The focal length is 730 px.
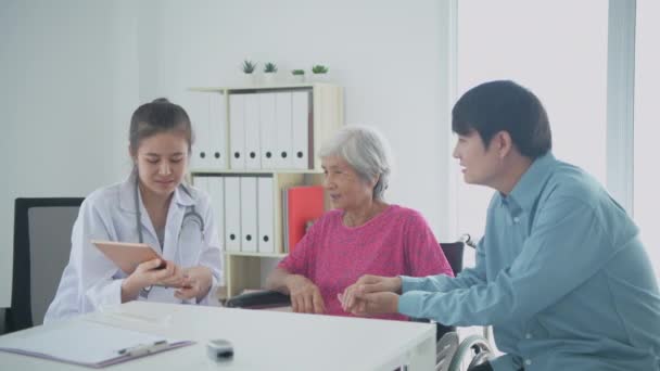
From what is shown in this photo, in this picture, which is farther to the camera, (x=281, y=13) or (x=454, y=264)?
(x=281, y=13)

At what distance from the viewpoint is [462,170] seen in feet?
6.40

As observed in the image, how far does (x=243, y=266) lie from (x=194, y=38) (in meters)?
1.50

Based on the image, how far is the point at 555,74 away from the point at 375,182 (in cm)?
165

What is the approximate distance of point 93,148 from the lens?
4.48 metres

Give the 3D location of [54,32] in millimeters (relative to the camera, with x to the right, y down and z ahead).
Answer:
(-1572, -878, 4164)

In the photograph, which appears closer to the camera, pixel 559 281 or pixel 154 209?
pixel 559 281

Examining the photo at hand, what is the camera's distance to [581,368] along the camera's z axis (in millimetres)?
1656

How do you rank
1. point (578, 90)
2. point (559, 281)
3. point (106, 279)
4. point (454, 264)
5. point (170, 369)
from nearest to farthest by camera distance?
point (170, 369), point (559, 281), point (106, 279), point (454, 264), point (578, 90)

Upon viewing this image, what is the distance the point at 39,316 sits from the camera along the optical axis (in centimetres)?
254

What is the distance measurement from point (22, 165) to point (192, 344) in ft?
9.27

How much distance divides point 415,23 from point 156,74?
1.79 meters

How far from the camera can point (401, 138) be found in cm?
404

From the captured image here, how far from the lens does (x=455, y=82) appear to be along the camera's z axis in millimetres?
3945

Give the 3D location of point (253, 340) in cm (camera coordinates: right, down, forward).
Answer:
(-16, 32, 152)

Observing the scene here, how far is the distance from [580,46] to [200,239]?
225cm

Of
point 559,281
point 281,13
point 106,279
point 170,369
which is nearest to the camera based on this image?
point 170,369

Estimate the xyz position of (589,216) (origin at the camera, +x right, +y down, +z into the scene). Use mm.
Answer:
(585, 70, 1641)

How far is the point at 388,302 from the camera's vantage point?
6.20 feet

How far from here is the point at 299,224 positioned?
395cm

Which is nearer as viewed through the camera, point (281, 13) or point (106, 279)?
point (106, 279)

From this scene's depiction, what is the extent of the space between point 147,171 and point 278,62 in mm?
2211

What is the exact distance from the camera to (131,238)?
224cm
